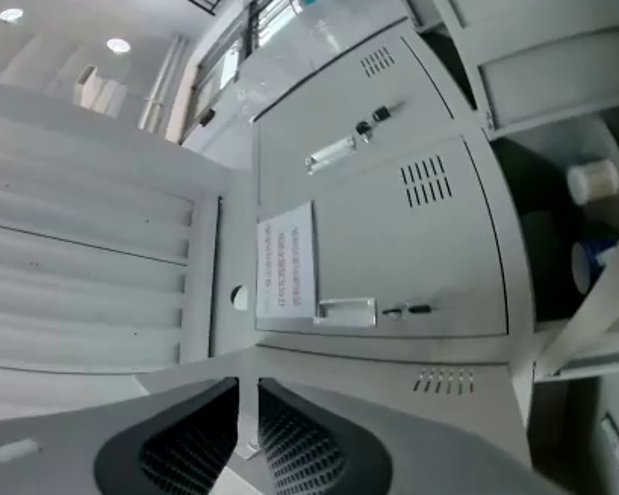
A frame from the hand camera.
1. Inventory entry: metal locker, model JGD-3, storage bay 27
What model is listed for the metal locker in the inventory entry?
JGD-3
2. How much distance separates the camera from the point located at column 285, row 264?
43.7 cm
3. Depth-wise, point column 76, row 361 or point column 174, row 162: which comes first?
point column 76, row 361
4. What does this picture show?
A gripper in front of a grey metal cabinet with keys in its locks and a printed sheet of paper on one of its doors.
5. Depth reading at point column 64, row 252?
75.2 cm
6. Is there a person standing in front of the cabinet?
No, nobody is visible.
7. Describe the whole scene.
The view is tilted on its side and shows grey metal locker doors with vent slots, handles and keys in their locks, and a sheet of paper with printed text on one door. Dark gripper fingers reach in from the bottom edge, and open shelves holding a few items are on the right. Ceiling lights and windows are visible at the top left.
